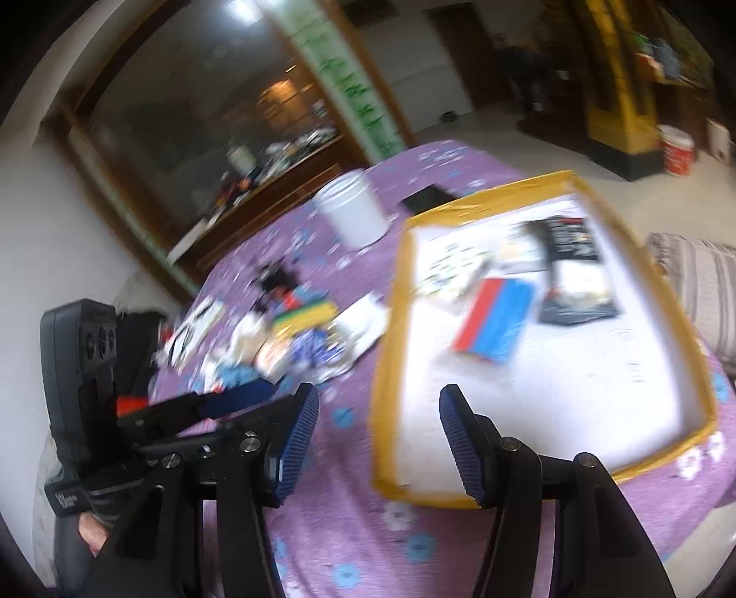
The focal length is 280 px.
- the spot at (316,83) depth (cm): 92.8
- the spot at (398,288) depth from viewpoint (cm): 27.9
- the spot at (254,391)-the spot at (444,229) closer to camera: spot at (254,391)
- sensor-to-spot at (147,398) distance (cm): 96.1
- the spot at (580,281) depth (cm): 17.3
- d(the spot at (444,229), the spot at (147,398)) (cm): 139.2
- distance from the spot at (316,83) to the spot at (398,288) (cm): 124.5
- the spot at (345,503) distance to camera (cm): 19.0
